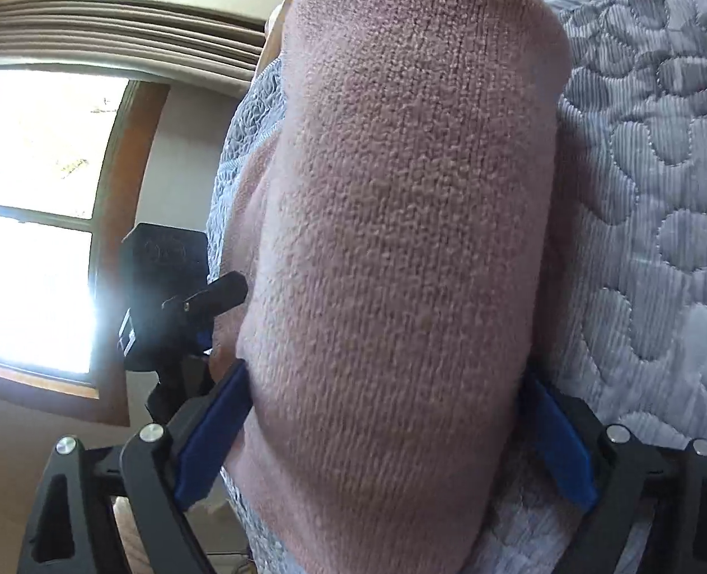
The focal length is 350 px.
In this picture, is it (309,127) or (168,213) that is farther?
(168,213)

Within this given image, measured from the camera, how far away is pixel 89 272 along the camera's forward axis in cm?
108.2

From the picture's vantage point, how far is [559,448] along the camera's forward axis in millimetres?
77

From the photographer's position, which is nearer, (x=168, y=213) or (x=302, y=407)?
(x=302, y=407)

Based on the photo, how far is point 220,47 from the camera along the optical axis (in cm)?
94.9

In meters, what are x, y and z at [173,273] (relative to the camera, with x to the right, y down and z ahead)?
(-0.147, -0.010, 0.252)

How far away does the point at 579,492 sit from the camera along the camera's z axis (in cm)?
6.1

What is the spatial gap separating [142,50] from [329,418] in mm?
1351

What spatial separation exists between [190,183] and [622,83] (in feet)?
4.382

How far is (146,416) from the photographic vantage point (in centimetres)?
129.7

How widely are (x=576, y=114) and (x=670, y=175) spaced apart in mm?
51

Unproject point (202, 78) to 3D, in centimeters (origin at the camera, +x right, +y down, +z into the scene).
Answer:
(-54.2, -70.8, 95.1)

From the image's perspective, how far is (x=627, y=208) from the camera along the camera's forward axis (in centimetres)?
9.2

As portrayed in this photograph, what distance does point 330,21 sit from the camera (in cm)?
8.9

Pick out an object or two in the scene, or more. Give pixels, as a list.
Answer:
- window (25, 218)

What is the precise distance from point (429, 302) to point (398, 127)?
46mm

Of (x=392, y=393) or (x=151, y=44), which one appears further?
(x=151, y=44)

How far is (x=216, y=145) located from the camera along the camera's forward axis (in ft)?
3.810
